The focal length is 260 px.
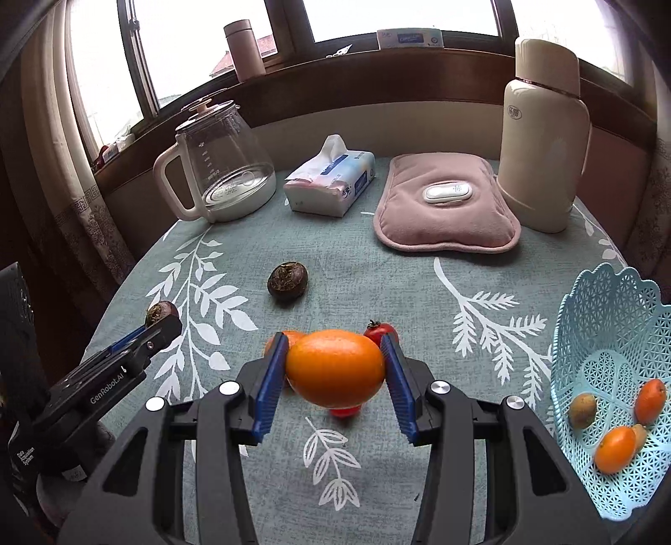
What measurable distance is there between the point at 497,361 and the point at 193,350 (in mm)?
282

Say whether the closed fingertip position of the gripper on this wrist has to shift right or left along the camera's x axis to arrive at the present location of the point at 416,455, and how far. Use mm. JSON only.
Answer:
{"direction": "right", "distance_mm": 55}

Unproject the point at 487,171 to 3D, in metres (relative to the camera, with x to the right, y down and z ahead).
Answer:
(0.221, -0.148, 0.297)

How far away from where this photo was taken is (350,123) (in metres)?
0.461

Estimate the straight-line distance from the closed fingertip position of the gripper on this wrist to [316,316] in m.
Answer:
0.110

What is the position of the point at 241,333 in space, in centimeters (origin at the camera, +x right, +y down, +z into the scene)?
(-9.0, 5.8, 23.9)

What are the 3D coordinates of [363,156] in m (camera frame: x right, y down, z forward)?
(0.048, -0.183, 0.366)

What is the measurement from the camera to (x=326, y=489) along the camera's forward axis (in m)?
0.130

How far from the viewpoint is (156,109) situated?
1.911ft

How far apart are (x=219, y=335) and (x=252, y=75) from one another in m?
0.533

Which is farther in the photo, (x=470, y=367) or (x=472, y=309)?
(x=472, y=309)

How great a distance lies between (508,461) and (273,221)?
374 millimetres

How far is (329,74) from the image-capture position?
393 mm

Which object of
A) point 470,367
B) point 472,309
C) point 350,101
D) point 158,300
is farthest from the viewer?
point 350,101

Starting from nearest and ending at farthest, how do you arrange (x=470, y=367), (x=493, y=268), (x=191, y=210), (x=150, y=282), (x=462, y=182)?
(x=470, y=367) < (x=493, y=268) < (x=462, y=182) < (x=150, y=282) < (x=191, y=210)

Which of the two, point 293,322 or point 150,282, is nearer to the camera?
point 293,322

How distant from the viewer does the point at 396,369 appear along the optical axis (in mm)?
88

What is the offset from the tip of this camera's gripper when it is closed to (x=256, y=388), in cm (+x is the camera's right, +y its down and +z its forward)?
(-2.6, 0.1, -5.3)

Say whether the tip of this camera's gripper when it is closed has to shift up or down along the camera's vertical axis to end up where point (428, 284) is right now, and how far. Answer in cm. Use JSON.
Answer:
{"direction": "up", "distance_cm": 2.7}

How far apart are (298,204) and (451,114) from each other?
361 millimetres

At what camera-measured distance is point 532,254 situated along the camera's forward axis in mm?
222

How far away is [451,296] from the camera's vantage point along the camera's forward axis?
0.707 feet

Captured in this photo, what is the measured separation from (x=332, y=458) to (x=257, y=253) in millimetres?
249

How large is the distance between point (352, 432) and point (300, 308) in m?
0.129

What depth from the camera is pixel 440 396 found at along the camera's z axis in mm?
69

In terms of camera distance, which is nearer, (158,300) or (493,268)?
(493,268)

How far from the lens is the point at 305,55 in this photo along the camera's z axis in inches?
18.16
